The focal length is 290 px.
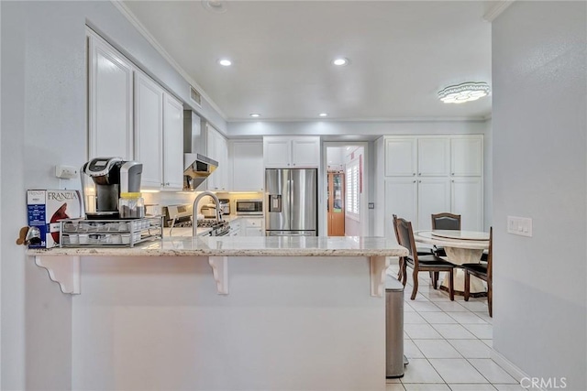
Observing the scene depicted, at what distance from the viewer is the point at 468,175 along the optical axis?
4.90 metres

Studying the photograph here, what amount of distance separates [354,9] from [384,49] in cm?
68

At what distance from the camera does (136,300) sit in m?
1.57

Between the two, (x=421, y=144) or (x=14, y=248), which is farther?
(x=421, y=144)

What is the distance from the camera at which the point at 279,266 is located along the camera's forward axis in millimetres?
1562

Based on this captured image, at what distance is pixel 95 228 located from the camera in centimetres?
133

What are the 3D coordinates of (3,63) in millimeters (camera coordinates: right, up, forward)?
(-1218, 554, 1217)

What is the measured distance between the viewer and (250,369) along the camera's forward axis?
1581 millimetres

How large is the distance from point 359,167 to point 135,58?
478 centimetres

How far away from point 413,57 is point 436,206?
9.82 feet

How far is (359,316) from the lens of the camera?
1551 millimetres

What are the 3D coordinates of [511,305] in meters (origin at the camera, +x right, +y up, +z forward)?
(1.44, -0.73, 1.91)

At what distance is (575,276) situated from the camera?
1.47m

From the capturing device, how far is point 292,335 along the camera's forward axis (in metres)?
1.57

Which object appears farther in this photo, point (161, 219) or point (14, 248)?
point (161, 219)

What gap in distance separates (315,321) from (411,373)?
1.02m

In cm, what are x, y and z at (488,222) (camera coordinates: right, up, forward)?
(324, -46, 482)

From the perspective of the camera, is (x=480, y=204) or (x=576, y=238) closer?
(x=576, y=238)

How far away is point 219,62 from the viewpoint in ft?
9.21

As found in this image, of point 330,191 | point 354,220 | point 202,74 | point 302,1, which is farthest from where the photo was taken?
point 330,191

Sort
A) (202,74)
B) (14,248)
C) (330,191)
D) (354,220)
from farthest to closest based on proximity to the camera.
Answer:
(330,191), (354,220), (202,74), (14,248)

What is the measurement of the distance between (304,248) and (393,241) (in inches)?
21.2

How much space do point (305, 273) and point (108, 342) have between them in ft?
3.72
